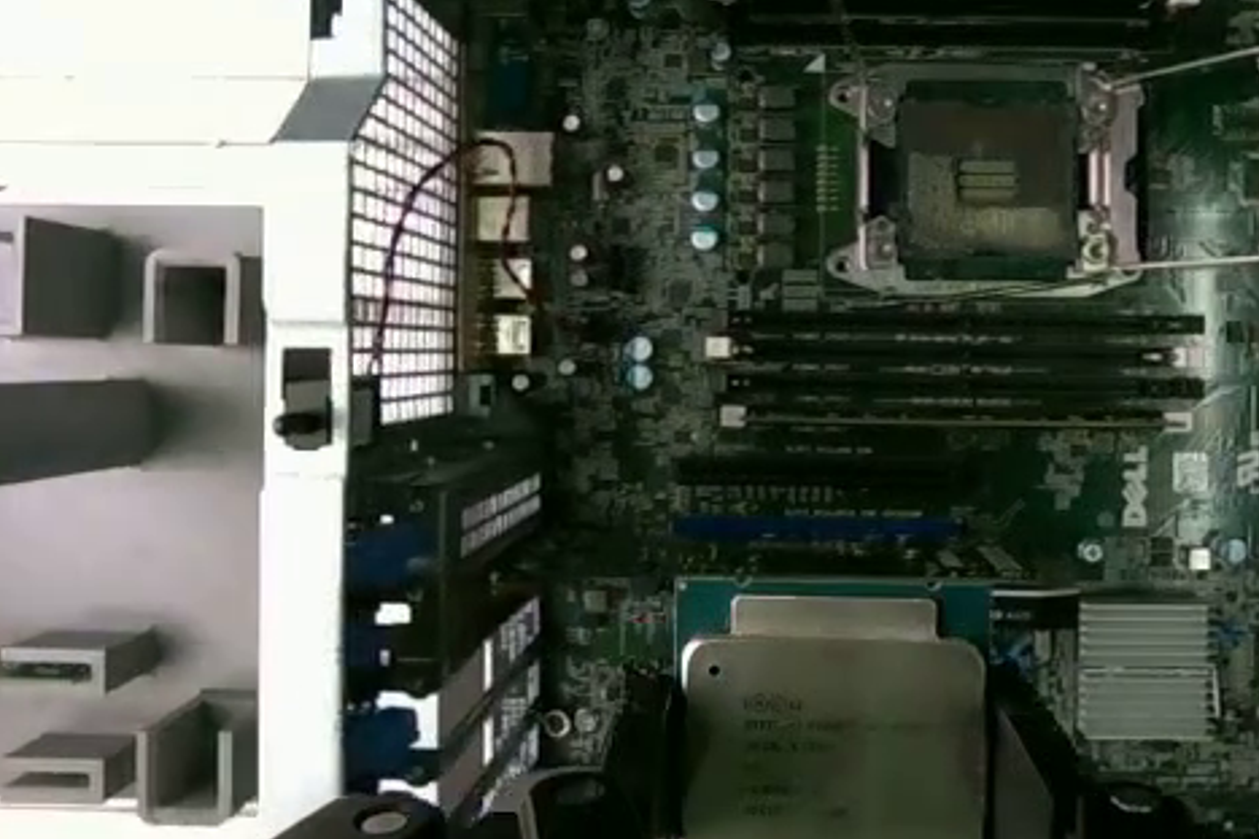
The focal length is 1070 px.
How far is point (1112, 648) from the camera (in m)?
0.34
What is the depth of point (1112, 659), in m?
0.34
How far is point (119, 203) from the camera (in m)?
0.38
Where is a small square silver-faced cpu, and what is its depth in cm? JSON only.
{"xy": [837, 713], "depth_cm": 14.9}
